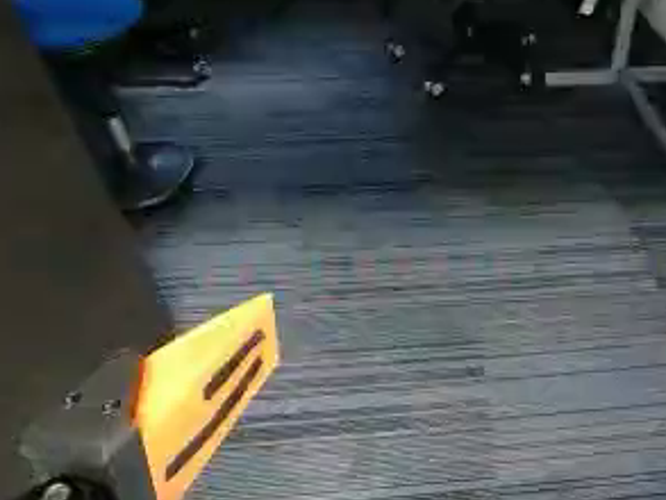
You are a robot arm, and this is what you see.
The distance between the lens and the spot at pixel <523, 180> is five feet.
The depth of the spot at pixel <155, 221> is five feet.
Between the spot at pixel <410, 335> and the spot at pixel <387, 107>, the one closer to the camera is the spot at pixel <410, 335>.
